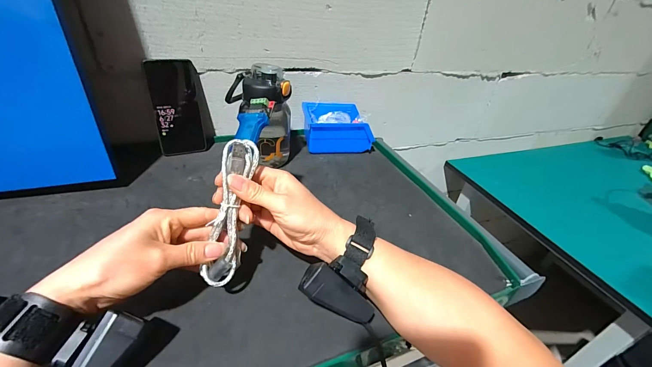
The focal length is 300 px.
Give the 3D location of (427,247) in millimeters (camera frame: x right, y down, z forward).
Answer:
(141, 89, 410)

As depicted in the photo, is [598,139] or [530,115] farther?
[598,139]

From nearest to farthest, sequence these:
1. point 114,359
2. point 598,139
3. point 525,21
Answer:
point 114,359 → point 525,21 → point 598,139

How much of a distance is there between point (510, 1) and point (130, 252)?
35.38 inches

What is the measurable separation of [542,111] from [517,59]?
0.286m

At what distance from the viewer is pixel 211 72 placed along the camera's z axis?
1.745ft

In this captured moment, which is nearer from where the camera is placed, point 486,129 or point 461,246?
point 461,246

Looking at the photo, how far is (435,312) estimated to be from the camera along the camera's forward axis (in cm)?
27.3

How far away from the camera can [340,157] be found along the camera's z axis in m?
0.604

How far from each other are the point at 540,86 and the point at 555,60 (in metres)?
0.076

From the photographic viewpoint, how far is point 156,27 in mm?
463

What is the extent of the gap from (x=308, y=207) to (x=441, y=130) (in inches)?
26.32

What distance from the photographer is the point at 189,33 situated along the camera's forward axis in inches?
19.08

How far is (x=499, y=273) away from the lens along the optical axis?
38.5cm

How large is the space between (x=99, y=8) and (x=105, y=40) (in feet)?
0.141

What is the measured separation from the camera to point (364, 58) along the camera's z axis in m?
0.630

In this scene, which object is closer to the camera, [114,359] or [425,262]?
[114,359]

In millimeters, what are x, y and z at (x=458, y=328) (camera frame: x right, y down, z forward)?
(120, 131, 266)

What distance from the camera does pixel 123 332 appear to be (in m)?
0.231

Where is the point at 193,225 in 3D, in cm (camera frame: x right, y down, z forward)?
(-12.9, 4.1, 28.7)

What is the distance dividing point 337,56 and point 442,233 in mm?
404

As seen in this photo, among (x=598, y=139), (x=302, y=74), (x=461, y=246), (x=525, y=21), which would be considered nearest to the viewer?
(x=461, y=246)

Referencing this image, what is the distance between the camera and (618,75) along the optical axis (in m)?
1.046
